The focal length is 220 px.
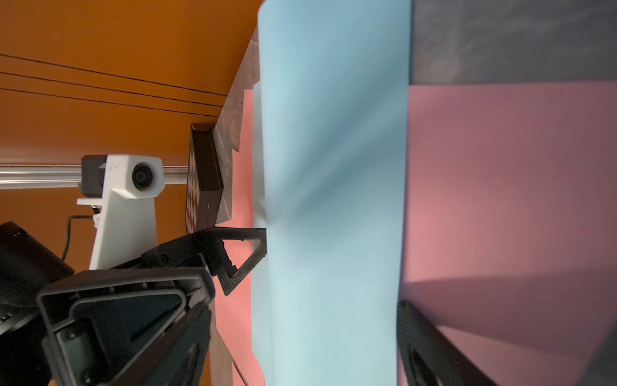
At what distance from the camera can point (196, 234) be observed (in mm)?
221

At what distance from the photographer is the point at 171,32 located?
0.243m

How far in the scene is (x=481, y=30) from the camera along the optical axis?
0.240 feet

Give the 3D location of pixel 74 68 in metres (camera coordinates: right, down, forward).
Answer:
(-0.296, -0.147, 0.263)

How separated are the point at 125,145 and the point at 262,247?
470 mm

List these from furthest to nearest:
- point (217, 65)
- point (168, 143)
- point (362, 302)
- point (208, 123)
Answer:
point (168, 143), point (208, 123), point (217, 65), point (362, 302)

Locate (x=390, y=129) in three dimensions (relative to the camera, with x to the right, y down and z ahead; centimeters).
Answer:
(3.8, -2.8, 10.3)

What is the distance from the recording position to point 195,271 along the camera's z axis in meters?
0.112

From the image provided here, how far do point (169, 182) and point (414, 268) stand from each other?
743 mm

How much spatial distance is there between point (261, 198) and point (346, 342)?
148 mm

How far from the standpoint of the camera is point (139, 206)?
0.179m

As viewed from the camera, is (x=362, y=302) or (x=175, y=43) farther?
(x=175, y=43)

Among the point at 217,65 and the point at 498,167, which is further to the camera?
the point at 217,65

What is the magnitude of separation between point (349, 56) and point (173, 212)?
27.82 inches

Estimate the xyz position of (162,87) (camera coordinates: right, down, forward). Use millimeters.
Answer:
(-223, -150, 323)

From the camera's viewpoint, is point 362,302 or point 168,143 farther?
point 168,143

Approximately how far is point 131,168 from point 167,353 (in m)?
0.150

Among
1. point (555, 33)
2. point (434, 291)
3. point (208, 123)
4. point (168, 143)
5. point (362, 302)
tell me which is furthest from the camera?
point (168, 143)

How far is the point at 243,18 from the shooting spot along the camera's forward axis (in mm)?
241

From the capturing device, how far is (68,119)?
14.00 inches

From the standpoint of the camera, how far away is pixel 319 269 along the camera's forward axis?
0.151 metres

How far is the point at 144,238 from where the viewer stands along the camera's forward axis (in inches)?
7.16

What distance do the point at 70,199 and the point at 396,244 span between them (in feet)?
2.589
